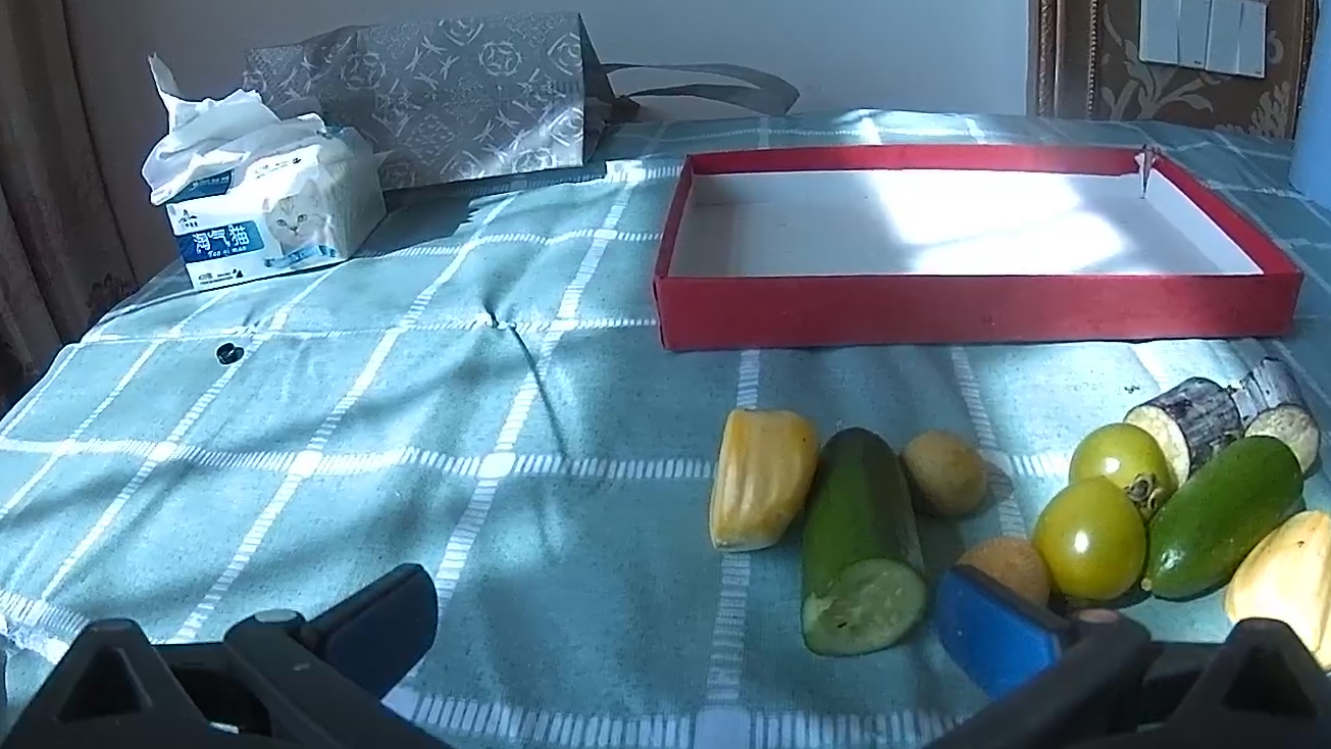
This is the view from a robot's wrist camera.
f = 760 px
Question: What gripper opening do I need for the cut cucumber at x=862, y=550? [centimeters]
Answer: 3.0 centimeters

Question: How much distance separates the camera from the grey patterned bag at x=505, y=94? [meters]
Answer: Around 0.526 meters.

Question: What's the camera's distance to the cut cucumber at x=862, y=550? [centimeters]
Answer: 18.2 centimeters from the camera.

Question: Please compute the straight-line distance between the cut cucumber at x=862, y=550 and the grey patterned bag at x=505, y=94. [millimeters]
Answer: Around 465 millimeters.

